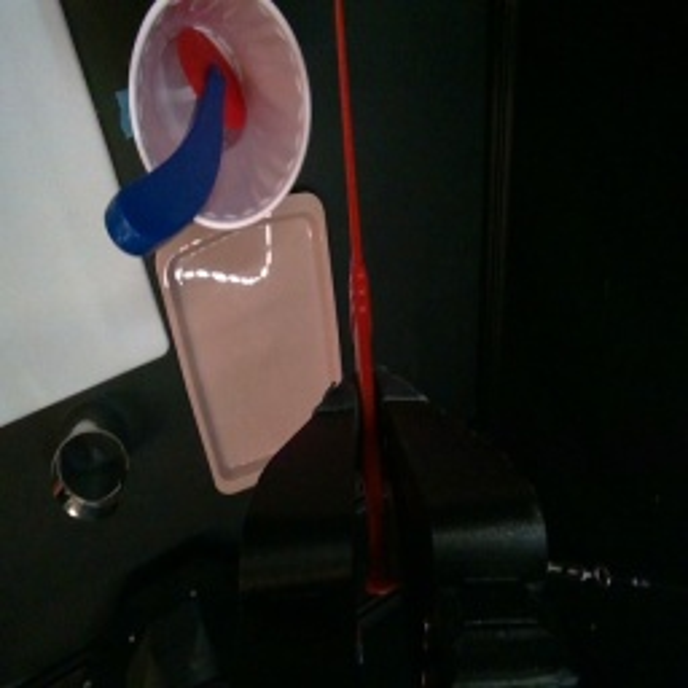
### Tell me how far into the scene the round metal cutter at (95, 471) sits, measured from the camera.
380 millimeters.

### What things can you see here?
There is a pale pink cup with a blue-handled utensil in it, a pink tray, a round metal ring, a white flat surface, and a thin red object in a black gripper.

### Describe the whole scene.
A black gripper holds a thin red object over a dark surface. Near it are a pink rectangular tray and a pale pink container with a blue and red utensil inside. A white flat surface lies on the left, with a small round metal ring below it.

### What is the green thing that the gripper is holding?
The thing in the gripper is red, not green, and it looks long and thin.

